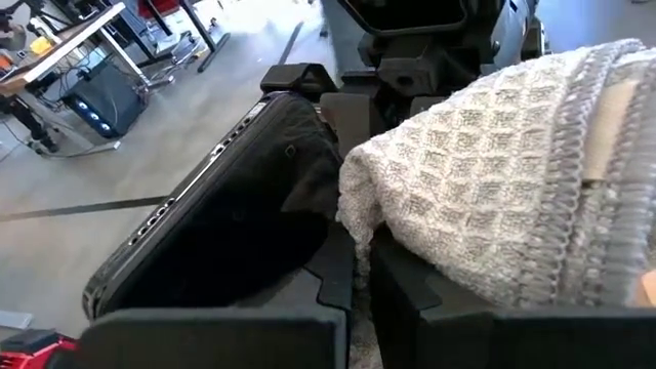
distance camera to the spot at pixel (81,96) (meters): 2.8
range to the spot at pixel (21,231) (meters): 2.4
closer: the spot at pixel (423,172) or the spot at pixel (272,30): spot at pixel (423,172)
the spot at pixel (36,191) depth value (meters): 2.7
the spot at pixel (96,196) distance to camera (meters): 2.3
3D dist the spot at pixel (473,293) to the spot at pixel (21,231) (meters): 3.3
